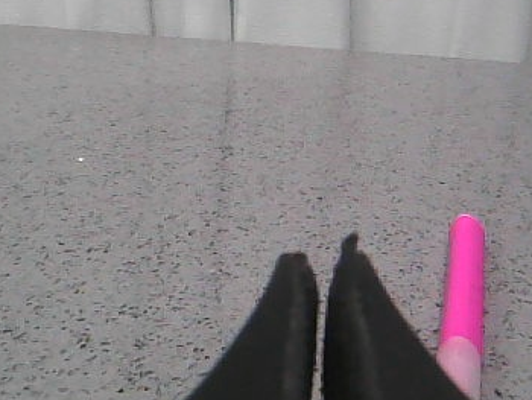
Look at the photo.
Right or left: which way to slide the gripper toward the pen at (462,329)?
Right.

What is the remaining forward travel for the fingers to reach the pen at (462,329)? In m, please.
Approx. 0.123 m.

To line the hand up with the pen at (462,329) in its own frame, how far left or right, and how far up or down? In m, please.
Right: 0.050 m, down: 0.100 m.

